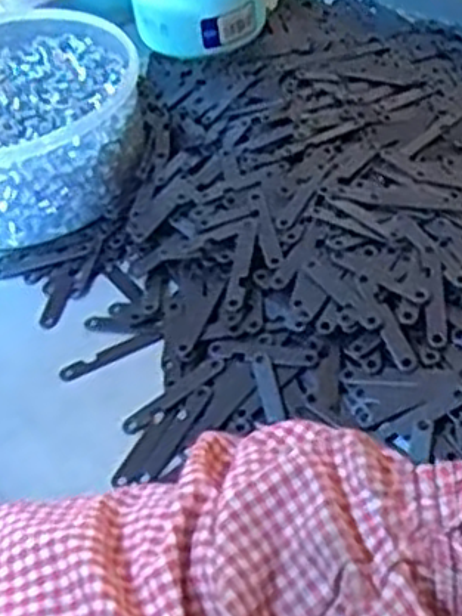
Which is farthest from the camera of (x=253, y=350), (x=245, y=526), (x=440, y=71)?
(x=440, y=71)

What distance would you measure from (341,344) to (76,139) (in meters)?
0.18

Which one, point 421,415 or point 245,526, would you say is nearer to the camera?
point 245,526

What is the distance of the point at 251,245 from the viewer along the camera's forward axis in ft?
1.56

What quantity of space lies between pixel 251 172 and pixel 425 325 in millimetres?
143

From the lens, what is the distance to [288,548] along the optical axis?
0.30m

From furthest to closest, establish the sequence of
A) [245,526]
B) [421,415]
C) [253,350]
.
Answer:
[253,350], [421,415], [245,526]

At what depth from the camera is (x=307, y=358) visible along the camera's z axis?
0.43m

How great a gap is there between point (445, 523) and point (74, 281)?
0.886 feet

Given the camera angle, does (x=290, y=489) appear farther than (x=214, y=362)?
No

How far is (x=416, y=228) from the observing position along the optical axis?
0.46 meters

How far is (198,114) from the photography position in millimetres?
579

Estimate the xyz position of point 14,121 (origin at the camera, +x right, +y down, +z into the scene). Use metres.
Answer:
(-0.118, -0.101, 0.527)

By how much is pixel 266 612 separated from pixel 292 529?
0.082 ft

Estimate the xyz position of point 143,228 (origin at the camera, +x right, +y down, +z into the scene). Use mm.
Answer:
(-46, -43, 516)

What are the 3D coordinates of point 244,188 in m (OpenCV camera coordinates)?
(0.007, -0.063, 0.504)

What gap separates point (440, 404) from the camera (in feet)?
1.31

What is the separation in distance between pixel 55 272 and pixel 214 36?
0.695 ft

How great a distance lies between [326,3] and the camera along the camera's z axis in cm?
67.1

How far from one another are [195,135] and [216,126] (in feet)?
0.05

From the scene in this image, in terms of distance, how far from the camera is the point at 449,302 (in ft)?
1.41

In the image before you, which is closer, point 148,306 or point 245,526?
point 245,526

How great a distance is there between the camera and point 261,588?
0.29 m
